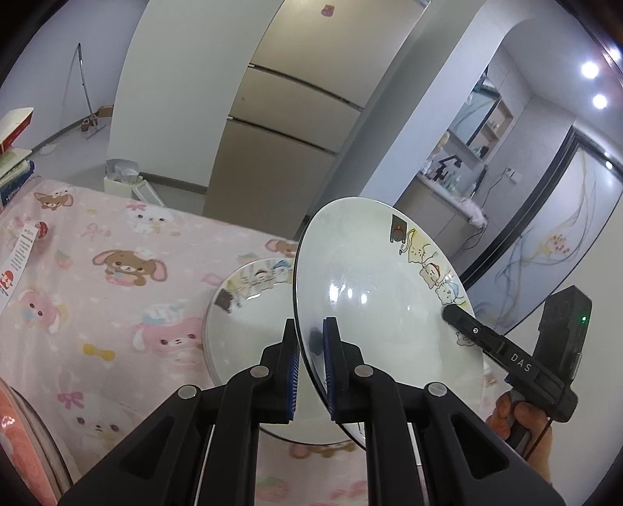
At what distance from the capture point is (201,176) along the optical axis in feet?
4.871

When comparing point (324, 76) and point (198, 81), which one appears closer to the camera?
point (324, 76)

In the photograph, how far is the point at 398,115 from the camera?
3.409 feet

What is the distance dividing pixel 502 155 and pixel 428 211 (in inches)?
43.78

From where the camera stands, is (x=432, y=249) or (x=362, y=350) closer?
(x=362, y=350)

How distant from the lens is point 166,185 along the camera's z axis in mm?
1447

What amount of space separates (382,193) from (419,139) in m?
0.380

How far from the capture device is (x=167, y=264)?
24.1 cm

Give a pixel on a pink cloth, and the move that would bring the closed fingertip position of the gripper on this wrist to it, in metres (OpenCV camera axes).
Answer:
[116, 272], offset (-0.213, -0.024, 0.066)

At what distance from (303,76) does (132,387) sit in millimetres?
1037

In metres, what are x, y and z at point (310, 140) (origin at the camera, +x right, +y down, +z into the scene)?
(-0.007, -0.531, 0.946)

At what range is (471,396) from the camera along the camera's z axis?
0.495ft

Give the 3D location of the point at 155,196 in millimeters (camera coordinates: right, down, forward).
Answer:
(-975, -409, 1226)

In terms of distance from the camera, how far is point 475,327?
0.171 meters

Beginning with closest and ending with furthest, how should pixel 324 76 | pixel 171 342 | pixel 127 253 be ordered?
1. pixel 171 342
2. pixel 127 253
3. pixel 324 76

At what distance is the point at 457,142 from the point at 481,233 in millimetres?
745

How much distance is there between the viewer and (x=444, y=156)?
1496 millimetres

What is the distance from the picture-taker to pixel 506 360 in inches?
5.04
